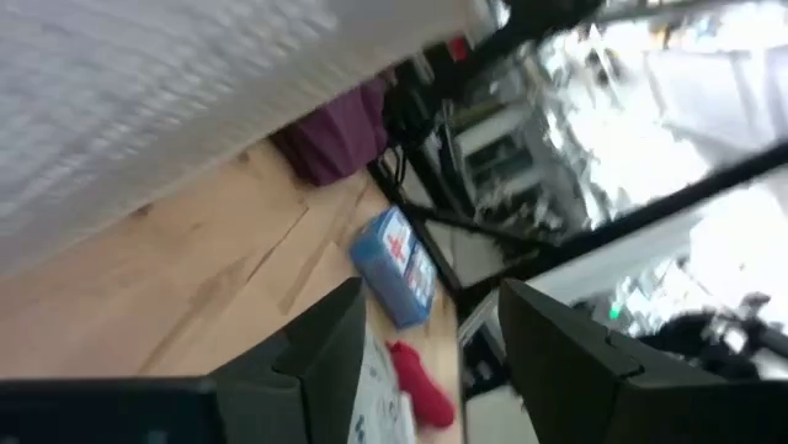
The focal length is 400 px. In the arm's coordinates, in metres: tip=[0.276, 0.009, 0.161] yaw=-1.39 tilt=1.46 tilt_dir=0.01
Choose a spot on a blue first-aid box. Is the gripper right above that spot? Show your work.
Blue first-aid box: at (392, 260)
Spot straight below the gripper: below the picture
Error right in the picture ≈ 0.159 m
Error up in the picture ≈ 0.286 m
Picture right, in the arm's axes = (cos(yaw), sin(yaw)) = (cos(-1.39), sin(-1.39)) = (0.180, -0.984)
Picture up, in the arm's axes = (-sin(yaw), cos(yaw)) = (0.984, 0.180)
Move = error right × picture right + error up × picture up = 0.159 × (0.180, -0.984) + 0.286 × (0.984, 0.180) = (0.310, -0.105) m
New position = tip + move = (0.276, 0.009) + (0.310, -0.105) = (0.586, -0.096) m
Length of the move = √(0.310² + (-0.105)²) = 0.327 m
Lined up (within 0.02 m)? 0.327 ≥ 0.02, so no
